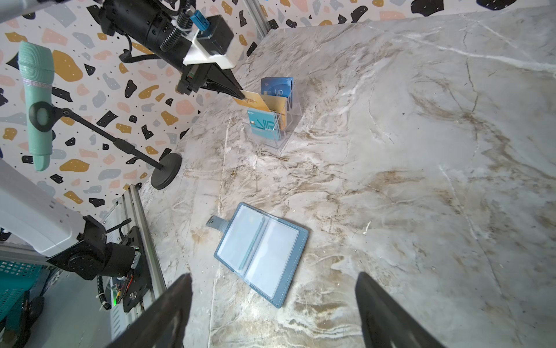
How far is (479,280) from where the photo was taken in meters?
0.19

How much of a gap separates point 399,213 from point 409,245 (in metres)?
0.04

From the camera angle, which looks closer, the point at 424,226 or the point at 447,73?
the point at 424,226

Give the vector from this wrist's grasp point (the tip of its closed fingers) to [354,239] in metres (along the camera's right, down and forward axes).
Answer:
(0.107, 0.032, 0.162)

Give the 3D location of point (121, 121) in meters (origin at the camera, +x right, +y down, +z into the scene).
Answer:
(-0.475, -0.149, 0.605)

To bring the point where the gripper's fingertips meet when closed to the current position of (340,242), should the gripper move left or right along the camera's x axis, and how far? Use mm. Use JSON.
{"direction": "right", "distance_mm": 90}

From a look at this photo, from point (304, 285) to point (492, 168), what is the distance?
25.7 cm

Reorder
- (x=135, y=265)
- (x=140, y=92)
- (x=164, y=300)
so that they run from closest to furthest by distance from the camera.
1. (x=164, y=300)
2. (x=135, y=265)
3. (x=140, y=92)

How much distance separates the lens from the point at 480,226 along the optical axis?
0.670ft

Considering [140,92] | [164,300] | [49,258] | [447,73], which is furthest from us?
[140,92]

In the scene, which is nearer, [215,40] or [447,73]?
[215,40]

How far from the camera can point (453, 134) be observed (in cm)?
25.7

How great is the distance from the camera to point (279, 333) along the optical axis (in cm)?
25.0

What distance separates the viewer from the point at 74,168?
22.77 inches

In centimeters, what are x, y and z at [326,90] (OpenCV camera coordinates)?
(11.3, -16.5, 41.7)

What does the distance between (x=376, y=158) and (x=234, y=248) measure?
10.53 inches

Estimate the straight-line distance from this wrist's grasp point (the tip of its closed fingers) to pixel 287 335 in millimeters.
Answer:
206

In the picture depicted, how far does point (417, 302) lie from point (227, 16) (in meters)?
0.83

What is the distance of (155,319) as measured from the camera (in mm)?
67

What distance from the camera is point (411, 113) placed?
300 mm

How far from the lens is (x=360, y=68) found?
39.8cm

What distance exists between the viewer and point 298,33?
1.950 ft

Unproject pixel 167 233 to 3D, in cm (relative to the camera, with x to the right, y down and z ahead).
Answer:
(-25.0, 13.3, 45.8)

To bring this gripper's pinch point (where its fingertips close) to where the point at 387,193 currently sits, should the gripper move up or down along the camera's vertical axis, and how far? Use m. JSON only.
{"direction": "up", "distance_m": 0.025}

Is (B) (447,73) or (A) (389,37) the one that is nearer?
(B) (447,73)

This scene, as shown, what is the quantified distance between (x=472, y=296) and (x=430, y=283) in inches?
1.24

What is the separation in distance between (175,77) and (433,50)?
0.68 metres
